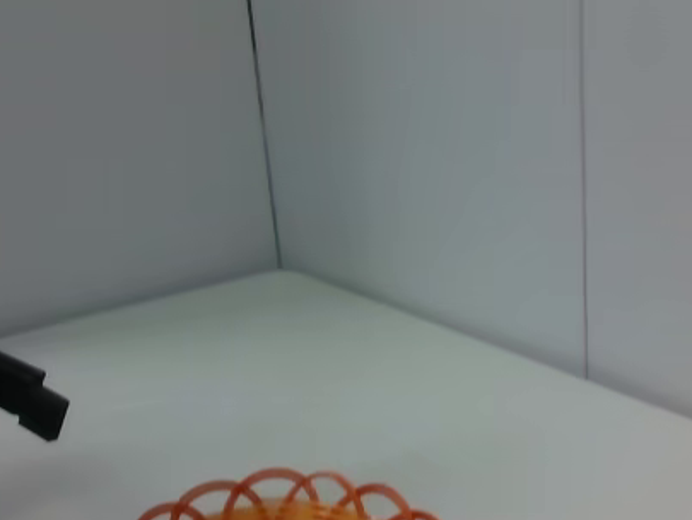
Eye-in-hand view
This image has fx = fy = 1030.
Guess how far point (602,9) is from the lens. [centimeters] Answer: 61.6 centimeters
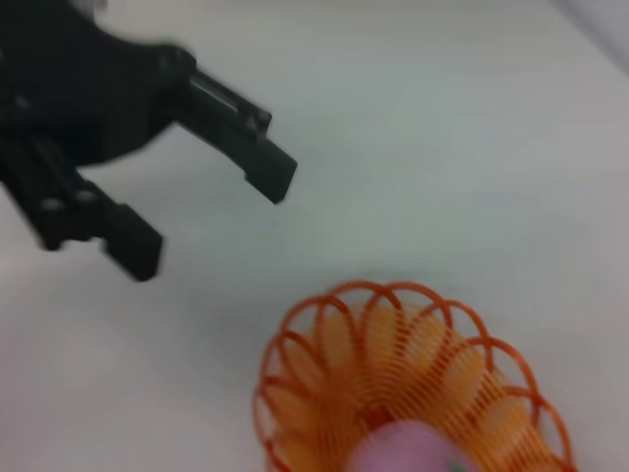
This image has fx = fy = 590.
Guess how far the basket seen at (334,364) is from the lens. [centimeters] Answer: 31.2 centimeters
